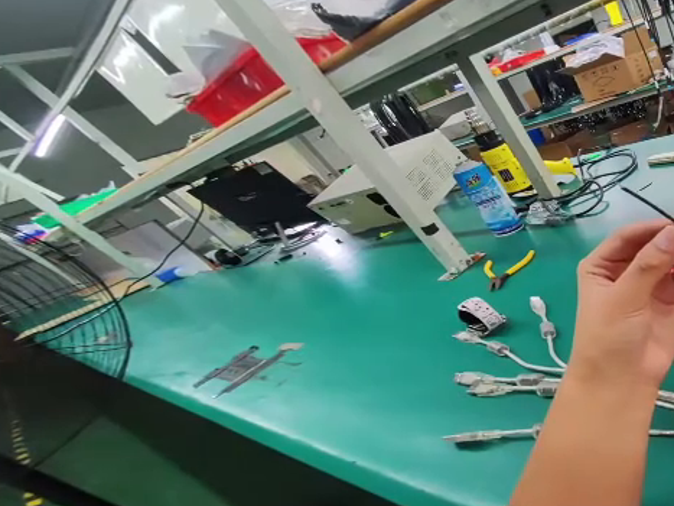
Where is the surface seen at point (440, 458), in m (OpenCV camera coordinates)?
(0.076, 0.234, 0.384)

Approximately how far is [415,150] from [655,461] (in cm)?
140.1

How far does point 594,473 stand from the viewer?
187mm

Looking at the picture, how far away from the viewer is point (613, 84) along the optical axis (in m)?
2.68

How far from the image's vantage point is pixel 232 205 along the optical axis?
8.051 feet

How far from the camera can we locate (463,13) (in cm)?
49.1

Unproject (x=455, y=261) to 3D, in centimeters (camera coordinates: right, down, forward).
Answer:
(18.9, 1.6, 80.6)

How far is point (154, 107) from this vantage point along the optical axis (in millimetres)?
1834

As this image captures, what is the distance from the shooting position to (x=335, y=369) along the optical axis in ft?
2.25

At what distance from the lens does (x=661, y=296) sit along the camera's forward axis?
0.21 meters

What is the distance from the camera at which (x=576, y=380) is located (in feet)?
0.67

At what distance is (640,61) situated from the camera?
2.58 metres

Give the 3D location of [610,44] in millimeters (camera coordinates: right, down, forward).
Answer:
(1586, -1784, 2570)
